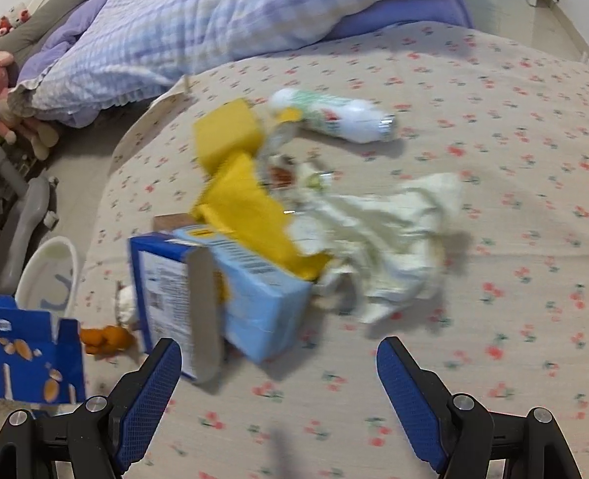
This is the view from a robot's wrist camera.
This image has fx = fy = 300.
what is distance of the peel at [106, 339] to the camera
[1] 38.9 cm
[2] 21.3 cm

2

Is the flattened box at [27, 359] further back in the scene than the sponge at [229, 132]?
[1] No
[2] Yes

1

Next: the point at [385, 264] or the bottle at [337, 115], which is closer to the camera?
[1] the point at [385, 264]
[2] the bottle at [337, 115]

1

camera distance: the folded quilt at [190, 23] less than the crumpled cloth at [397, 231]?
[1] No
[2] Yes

1

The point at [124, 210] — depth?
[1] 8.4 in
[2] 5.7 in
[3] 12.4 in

3

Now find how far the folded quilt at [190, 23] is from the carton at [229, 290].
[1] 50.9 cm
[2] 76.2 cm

1

